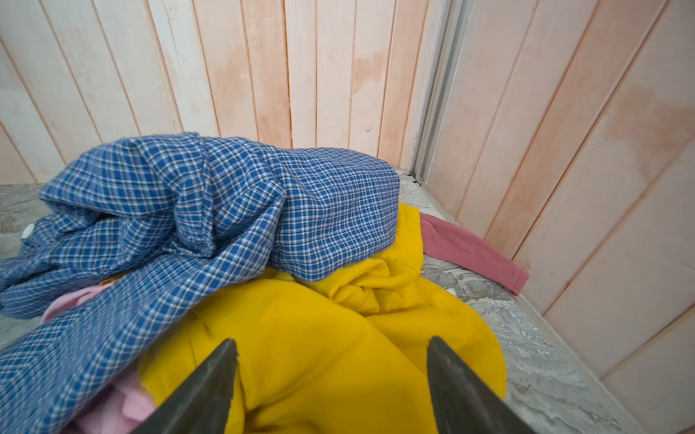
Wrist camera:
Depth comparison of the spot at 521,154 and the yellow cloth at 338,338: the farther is the spot at 521,154.
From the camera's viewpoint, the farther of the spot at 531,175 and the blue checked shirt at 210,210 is the spot at 531,175.
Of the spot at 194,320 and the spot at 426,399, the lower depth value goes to the spot at 426,399.
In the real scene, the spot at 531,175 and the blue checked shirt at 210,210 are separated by 37.6 centimetres, point to point.
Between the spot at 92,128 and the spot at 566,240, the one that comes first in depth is the spot at 566,240.
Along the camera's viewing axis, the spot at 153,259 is 18.4 centimetres out.
